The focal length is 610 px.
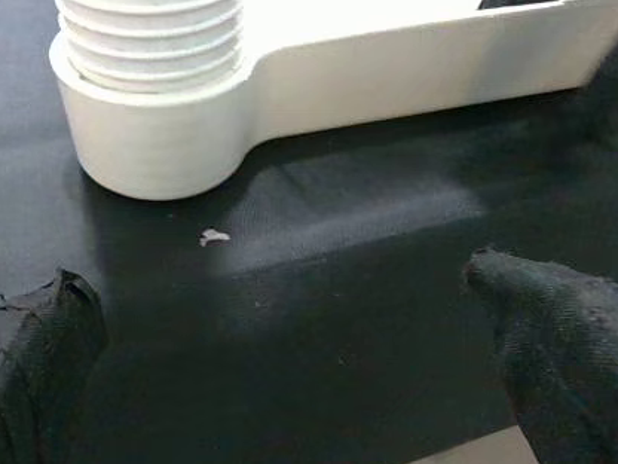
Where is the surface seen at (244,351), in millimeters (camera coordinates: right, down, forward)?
(-18, 34, 168)

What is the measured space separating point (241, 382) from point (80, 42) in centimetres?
10.3

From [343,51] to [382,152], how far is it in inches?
1.55

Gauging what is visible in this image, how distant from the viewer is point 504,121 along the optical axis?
22.1 centimetres

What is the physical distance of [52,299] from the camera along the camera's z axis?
8.5 centimetres

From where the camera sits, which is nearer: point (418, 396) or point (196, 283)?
point (196, 283)

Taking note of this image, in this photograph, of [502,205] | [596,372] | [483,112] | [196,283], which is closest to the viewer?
[596,372]

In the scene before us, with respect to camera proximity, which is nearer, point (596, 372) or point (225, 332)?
point (596, 372)

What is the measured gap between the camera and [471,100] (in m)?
0.22

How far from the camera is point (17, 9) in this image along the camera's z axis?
25.1 centimetres

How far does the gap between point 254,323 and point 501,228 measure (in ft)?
0.27

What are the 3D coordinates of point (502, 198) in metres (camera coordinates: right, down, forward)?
(0.059, -0.010, 0.193)

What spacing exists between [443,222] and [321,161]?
43 millimetres

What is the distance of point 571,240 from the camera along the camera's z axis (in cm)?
20.2

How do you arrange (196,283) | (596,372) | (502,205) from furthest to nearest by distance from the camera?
(502,205), (196,283), (596,372)

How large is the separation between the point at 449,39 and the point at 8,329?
0.16 meters

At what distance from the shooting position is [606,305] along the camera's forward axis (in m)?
0.08

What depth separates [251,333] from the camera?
16.7 cm

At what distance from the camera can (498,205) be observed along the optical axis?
19.1cm

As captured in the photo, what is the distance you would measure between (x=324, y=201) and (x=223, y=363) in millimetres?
57

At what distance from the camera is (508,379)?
0.10 meters

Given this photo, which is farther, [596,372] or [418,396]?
[418,396]

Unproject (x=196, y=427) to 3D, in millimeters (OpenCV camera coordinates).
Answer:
(-33, 58, 175)
